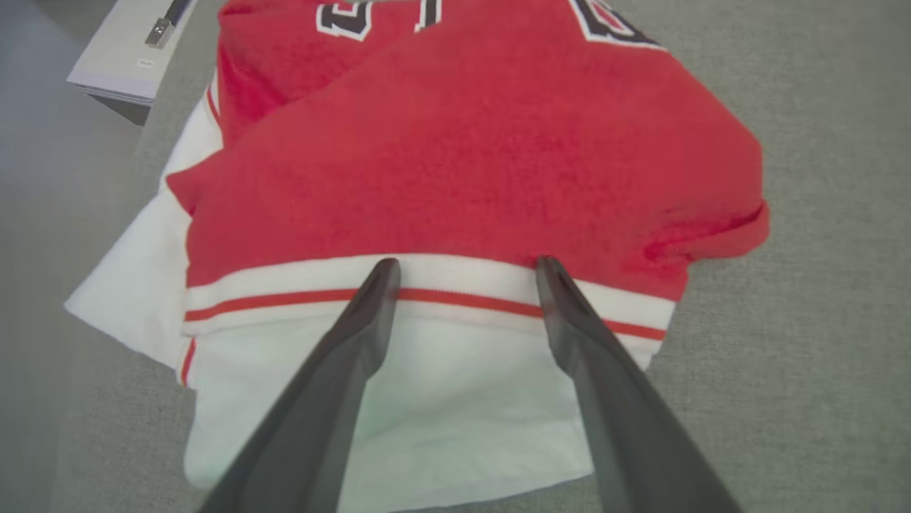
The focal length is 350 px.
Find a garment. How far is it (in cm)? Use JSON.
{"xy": [466, 136], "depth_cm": 10.2}
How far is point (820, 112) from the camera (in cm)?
14.4
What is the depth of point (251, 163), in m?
0.104
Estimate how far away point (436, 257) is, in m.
0.100
